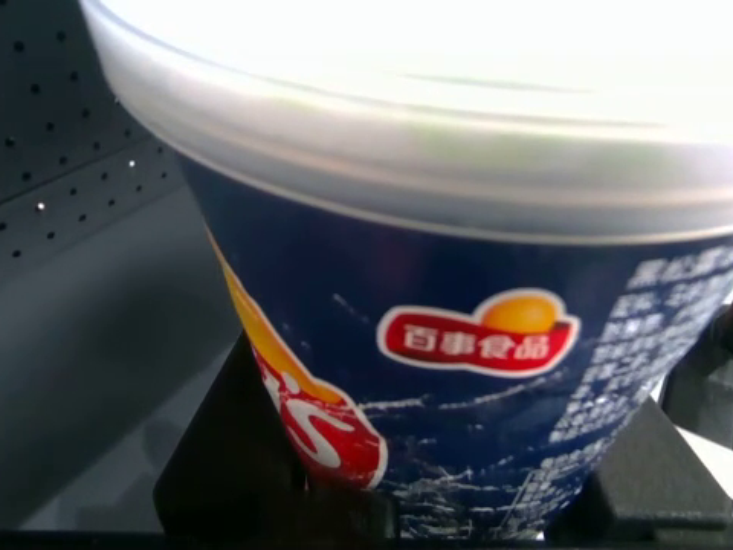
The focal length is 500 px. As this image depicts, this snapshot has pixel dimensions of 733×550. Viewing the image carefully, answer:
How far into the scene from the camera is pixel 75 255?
34.7 cm

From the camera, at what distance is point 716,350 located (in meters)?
0.507

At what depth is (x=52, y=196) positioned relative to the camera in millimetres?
335

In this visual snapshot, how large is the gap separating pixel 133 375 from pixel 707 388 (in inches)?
19.73

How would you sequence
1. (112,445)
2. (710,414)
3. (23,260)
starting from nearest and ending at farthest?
1. (112,445)
2. (23,260)
3. (710,414)

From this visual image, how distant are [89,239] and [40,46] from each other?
12.9 centimetres

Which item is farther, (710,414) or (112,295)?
(710,414)

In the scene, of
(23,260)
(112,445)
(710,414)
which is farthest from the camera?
(710,414)

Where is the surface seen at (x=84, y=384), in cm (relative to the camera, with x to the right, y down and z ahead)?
(-15.8, 6.1, 27.9)

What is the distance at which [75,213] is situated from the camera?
35.4cm

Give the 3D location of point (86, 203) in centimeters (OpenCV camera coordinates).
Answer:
(-20.0, -5.1, 35.7)

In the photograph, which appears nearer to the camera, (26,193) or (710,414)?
(26,193)

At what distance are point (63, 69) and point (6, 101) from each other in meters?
0.038

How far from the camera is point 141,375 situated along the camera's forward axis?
28.9cm

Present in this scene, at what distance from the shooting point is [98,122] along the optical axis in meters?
0.339

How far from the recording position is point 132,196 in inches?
15.15

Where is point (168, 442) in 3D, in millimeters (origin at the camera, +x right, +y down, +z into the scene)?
(-104, 88, 262)

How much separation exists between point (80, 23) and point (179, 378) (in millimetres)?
218

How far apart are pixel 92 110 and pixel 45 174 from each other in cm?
5.2

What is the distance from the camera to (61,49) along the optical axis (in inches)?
11.81

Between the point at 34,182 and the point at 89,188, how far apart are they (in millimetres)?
36

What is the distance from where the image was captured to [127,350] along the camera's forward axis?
0.297 metres
